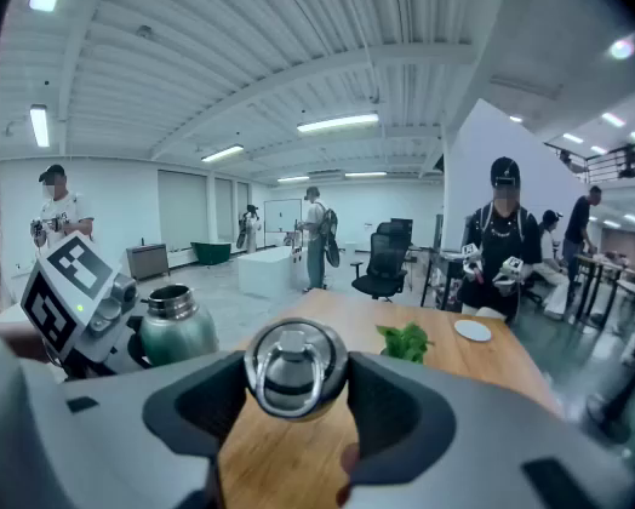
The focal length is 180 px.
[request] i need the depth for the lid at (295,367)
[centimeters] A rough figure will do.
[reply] 8 cm.
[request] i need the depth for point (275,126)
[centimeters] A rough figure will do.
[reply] 301 cm.
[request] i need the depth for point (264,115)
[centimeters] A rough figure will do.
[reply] 259 cm.
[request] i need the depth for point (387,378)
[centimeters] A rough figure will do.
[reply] 7 cm.
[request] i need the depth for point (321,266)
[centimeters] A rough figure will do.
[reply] 294 cm.
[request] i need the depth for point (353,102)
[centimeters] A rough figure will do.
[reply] 231 cm.
